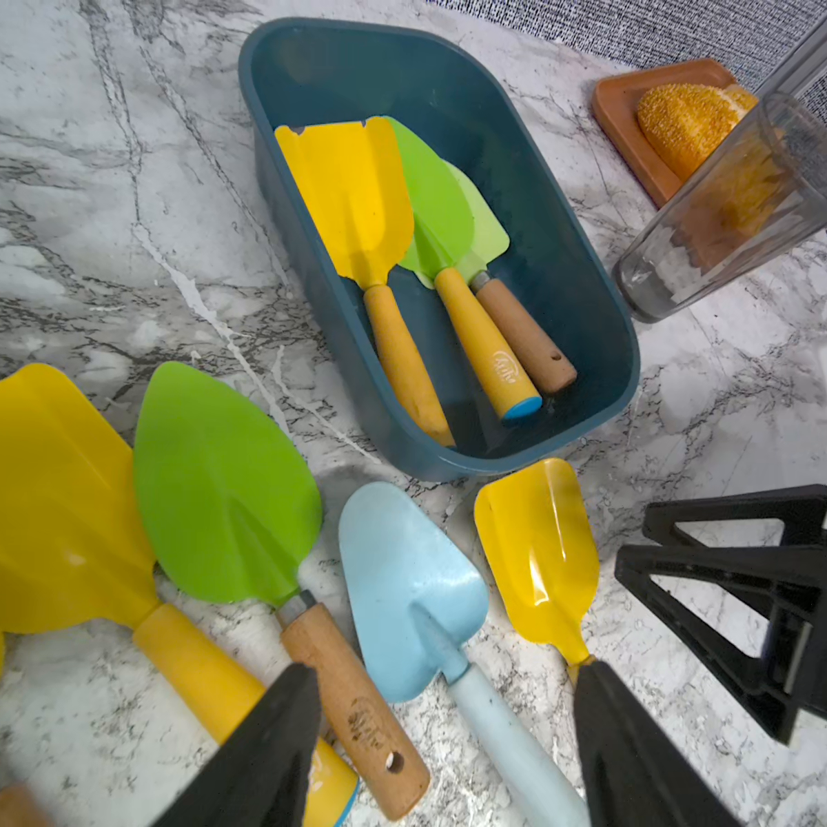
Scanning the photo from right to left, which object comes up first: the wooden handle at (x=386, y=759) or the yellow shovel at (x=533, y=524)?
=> The yellow shovel.
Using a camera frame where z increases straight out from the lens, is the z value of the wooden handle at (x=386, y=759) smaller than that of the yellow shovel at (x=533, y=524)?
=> Yes.
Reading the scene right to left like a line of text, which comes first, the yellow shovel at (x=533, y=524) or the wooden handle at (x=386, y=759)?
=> The yellow shovel.
